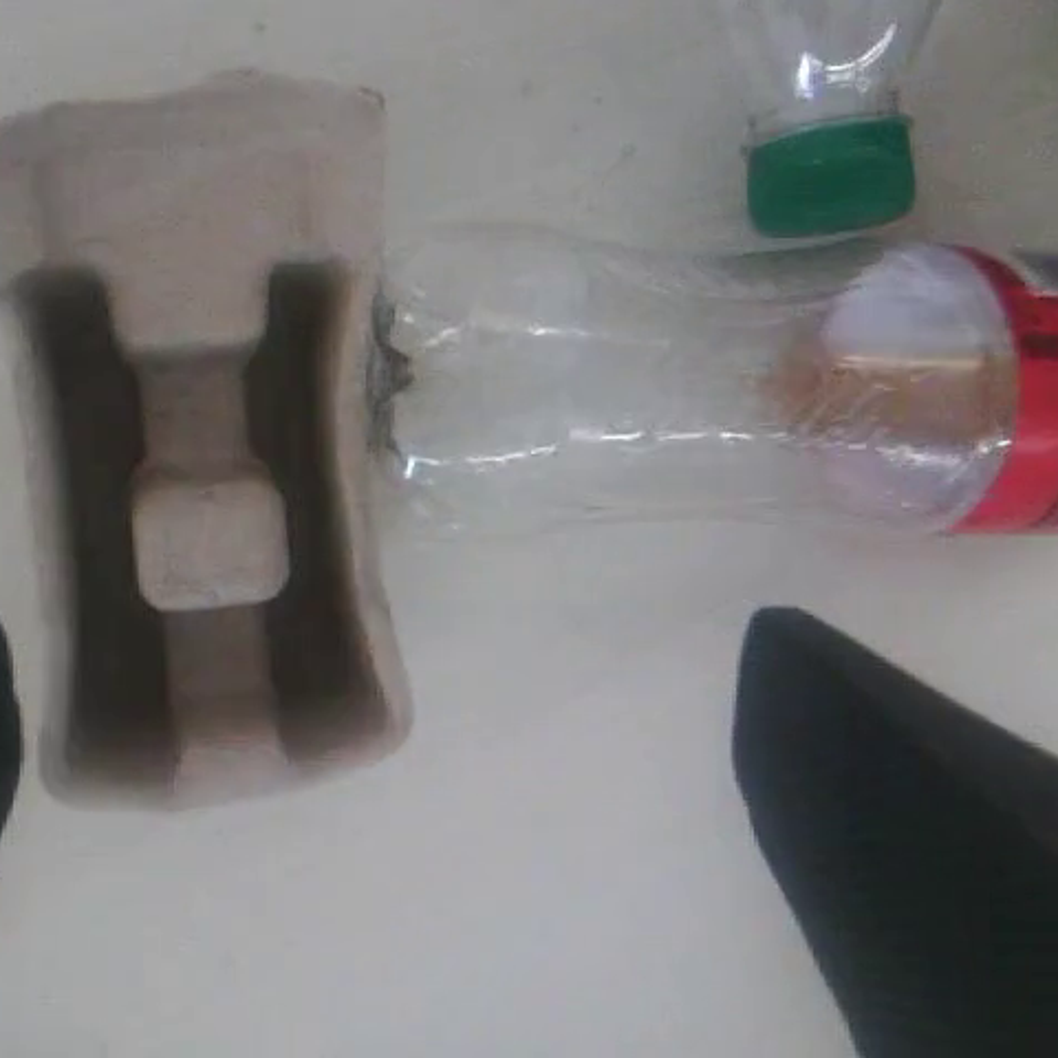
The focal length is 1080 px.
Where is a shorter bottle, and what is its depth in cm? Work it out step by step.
Location: (569, 380)
Opposite edges: (733, 258), (733, 516)
Size in pixels = 516 − 258 = 258 px
Real size ≈ 6.1 cm
Depth = focal length × real size / size in pixels = 1080 × 6.1 / 258 = 25.5 cm
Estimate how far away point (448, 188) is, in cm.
25.1
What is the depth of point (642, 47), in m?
0.261
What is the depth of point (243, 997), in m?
0.239
